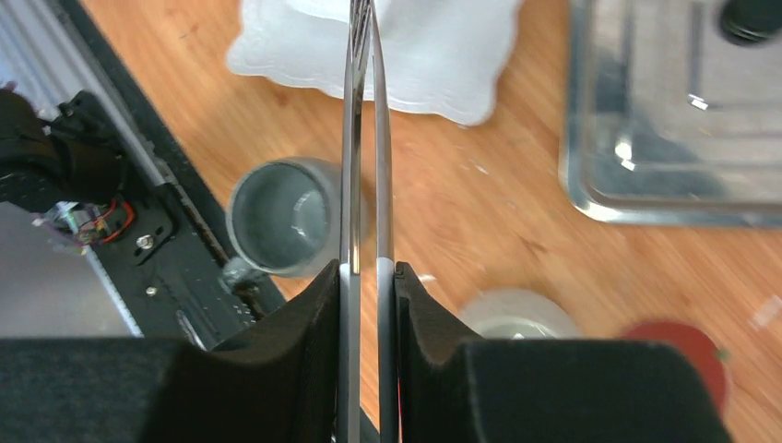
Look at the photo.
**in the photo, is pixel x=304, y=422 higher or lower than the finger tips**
In the photo, pixel x=304, y=422 appears lower than the finger tips.

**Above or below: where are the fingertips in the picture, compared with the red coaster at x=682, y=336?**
The fingertips appear above the red coaster at x=682, y=336 in the picture.

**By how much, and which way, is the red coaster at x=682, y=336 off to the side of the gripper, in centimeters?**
Approximately 22.1 centimeters right.

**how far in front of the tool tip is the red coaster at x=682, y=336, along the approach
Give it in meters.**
That'd be 0.039 meters.

